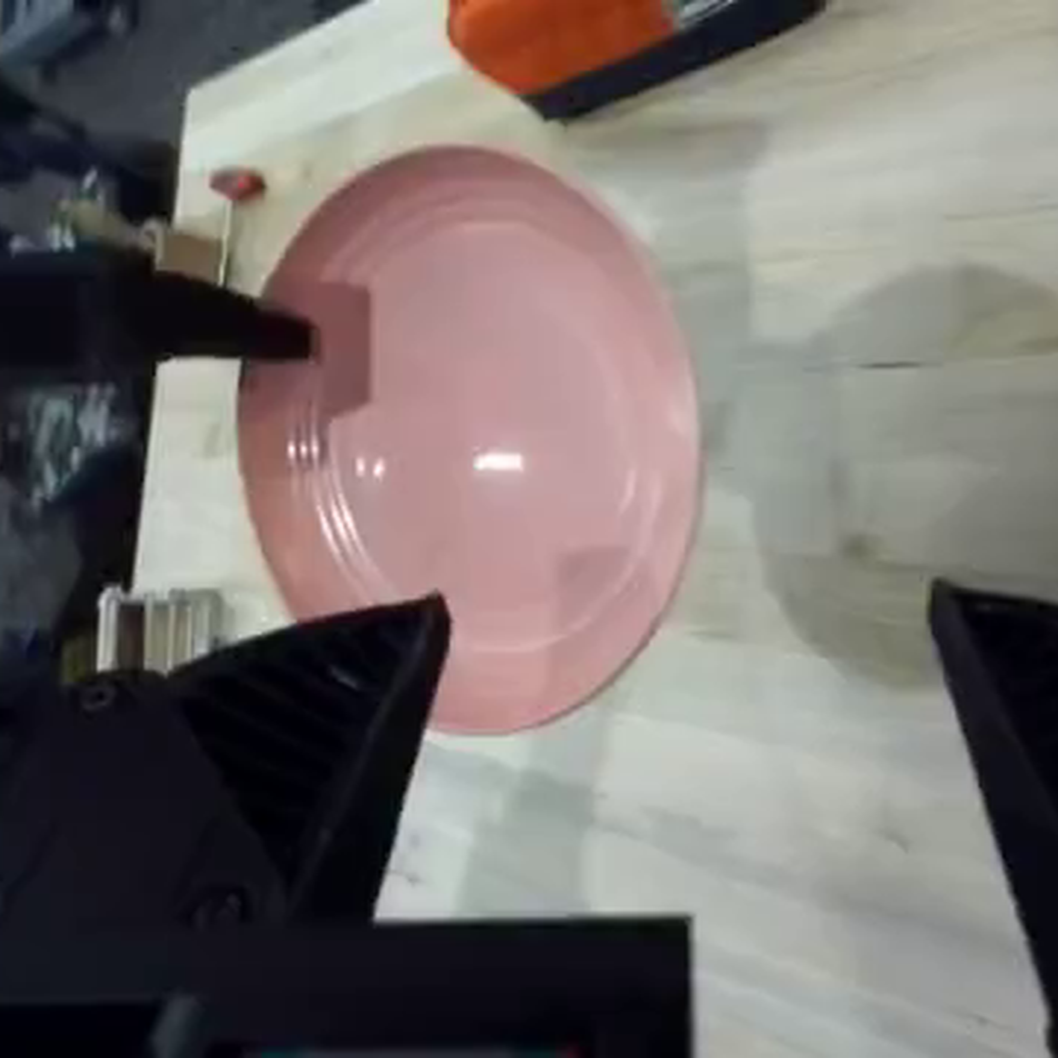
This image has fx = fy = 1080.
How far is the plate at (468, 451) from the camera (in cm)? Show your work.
True size ~ 16.5 cm
Opposite edges: (468, 148), (468, 730)
Size in pixels = 730 - 148 = 582 px
Depth = focal length * true size / size in pixels = 1080 * 16.5 / 582 = 30.6 cm
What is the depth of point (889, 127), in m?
0.510
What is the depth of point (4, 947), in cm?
11.5
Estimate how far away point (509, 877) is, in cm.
63.8
